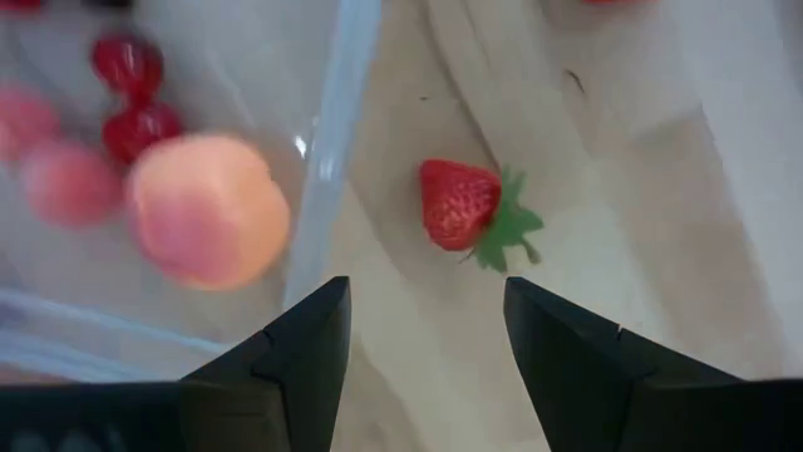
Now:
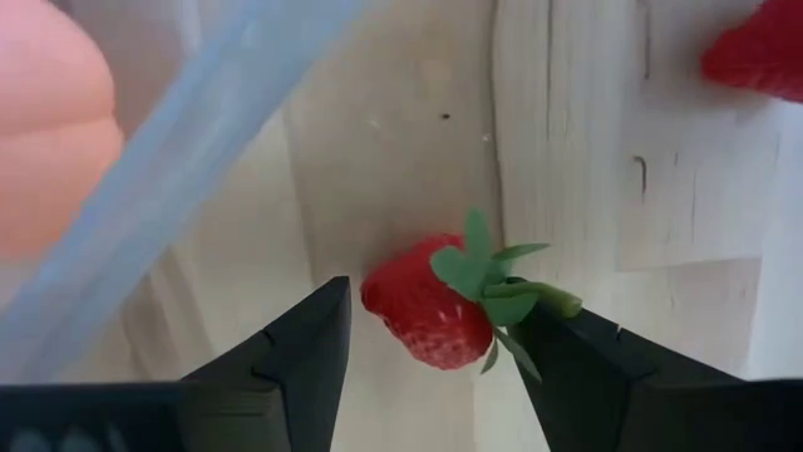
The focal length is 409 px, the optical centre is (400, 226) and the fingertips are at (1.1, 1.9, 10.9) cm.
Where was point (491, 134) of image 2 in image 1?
[458, 98]
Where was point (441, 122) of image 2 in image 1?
[422, 102]
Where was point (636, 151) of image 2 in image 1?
[565, 65]
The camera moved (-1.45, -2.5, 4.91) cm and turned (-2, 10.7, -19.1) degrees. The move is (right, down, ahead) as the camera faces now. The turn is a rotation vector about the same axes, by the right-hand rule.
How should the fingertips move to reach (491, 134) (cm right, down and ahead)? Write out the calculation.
Same point in image 1: (458, 98)
Lens distortion: small
Corrected for the turn = (458, 98) rotated by (2, -10.7, 19.1) degrees = (424, 98)
Shift in x = 424 - 491 = -67 px
Pixels from centre = 424 - 400 = 24 px
Depth = (focal length * move right - pixels from centre * move ahead) / shift = (409 * (-1.45) - 24 * 4.91) / (-67) = (-593.05 - 117.84) / (-67) = -710.89 / (-67) = 10.6 cm
Right of the camera = (x - centre x) * depth / focal length = (491 - 400) * 10.6 / 409 = 2.4 cm
Down from the camera = (y - centre y) * depth / focal length = (134 - 226) * 10.6 / 409 = -2.4 cm
Offset = (right, down, depth) - fingertips = (2.4, -2.4, 10.6) - (1.1, 1.9, 10.9) = (1.3, -4.3, -0.3) cm
Between the fingers? no
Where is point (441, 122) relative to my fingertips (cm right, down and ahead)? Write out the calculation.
Same point in image 1: (422, 102)
Lens distortion: small
Corrected for the turn = (422, 102) rotated by (2, -10.7, 19.1) degrees = (389, 88)
Shift in x = 389 - 441 = -52 px
Pixels from centre = 389 - 400 = -11 px
Depth = (focal length * move right - pixels from centre * move ahead) / shift = (409 * (-1.45) - (-11) * 4.91) / (-52) = (-593.05 - (-54.01)) / (-52) = -539.04 / (-52) = 10.4 cm
Right of the camera = (x - centre x) * depth / focal length = (441 - 400) * 10.4 / 409 = 1.0 cm
Down from the camera = (y - centre y) * depth / focal length = (122 - 226) * 10.4 / 409 = -2.6 cm
Offset = (right, down, depth) - fingertips = (1.0, -2.6, 10.4) - (1.1, 1.9, 10.9) = (-0.1, -4.5, -0.5) cm
Between the fingers? no
